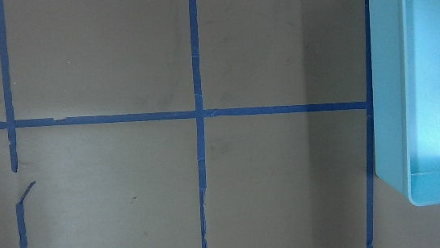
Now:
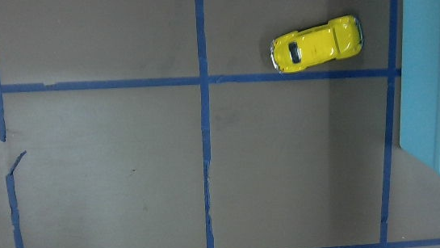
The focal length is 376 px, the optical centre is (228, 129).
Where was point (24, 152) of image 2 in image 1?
[34, 182]
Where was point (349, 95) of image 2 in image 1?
[332, 126]
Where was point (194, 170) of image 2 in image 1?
[191, 196]
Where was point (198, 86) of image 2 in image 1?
[194, 120]
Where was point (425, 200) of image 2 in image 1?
[407, 223]
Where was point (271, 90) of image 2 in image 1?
[261, 123]
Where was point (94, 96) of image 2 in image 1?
[99, 130]
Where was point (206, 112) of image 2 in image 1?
[201, 143]
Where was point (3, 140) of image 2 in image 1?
[15, 171]
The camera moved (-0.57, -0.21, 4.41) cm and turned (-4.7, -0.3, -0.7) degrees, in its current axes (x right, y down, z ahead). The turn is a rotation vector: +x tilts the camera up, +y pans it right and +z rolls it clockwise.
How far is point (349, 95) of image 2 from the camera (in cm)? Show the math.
Match in image 1: (332, 126)
Lens distortion: small
With the camera's turn undone = (332, 126) rotated by (4.7, 0.3, 0.7) degrees = (335, 96)
Disparity in x = 335 - 349 = -14 px
Pixels from centre = 335 - 228 = 107 px
Depth = (focal length * move right - pixels from centre * move ahead) / disparity = (376 * (-0.57) - 107 * 4.41) / (-14) = (-214.32 - 471.87) / (-14) = -686.19 / (-14) = 49.0 cm
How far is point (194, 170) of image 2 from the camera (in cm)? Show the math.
Match in image 1: (191, 196)
Lens distortion: small
With the camera's turn undone = (191, 196) rotated by (4.7, 0.3, 0.7) degrees = (193, 164)
Disparity in y = 164 - 170 = -6 px, too small to triangulate
Estimated depth ~ 48.5 cm
